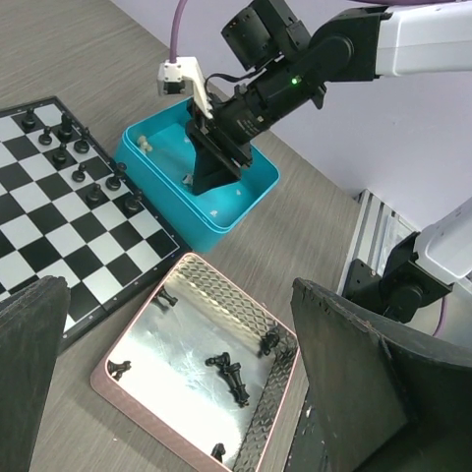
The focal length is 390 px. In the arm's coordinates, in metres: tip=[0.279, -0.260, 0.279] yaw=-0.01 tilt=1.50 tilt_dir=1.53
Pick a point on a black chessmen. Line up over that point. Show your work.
Black chessmen: pixel (113, 182)
Spot straight below the gripper: (64, 415)
Error right in the image ~ 0.009 m
Error up in the image ~ 0.260 m
Image right, in the arm's axes = (cos(yaw), sin(yaw)) = (cos(-0.01), sin(-0.01)) = (1.000, -0.010)
Image up, in the arm's axes = (-sin(yaw), cos(yaw)) = (0.010, 1.000)
Move = error right * image right + error up * image up = 0.009 * (1.000, -0.010) + 0.260 * (0.010, 1.000) = (0.012, 0.260) m
New position = tip + move = (0.279, -0.260) + (0.012, 0.260) = (0.291, 0.000) m
Length of the move = sqrt(0.012**2 + 0.260**2) = 0.260 m
Lined up before the move (within 0.02 m)? 0.260 >= 0.02, so no
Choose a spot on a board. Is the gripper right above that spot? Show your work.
Board: pixel (2, 211)
Spot straight below the gripper: (64, 415)
Error right in the image ~ -0.099 m
Error up in the image ~ 0.184 m
Image right, in the arm's axes = (cos(yaw), sin(yaw)) = (cos(-0.01), sin(-0.01)) = (1.000, -0.010)
Image up, in the arm's axes = (-sin(yaw), cos(yaw)) = (0.010, 1.000)
Move = error right * image right + error up * image up = -0.099 * (1.000, -0.010) + 0.184 * (0.010, 1.000) = (-0.097, 0.185) m
New position = tip + move = (0.279, -0.260) + (-0.097, 0.185) = (0.182, -0.075) m
Length of the move = sqrt((-0.097)**2 + 0.185**2) = 0.209 m
Lined up (within 0.02 m)? 0.209 >= 0.02, so no
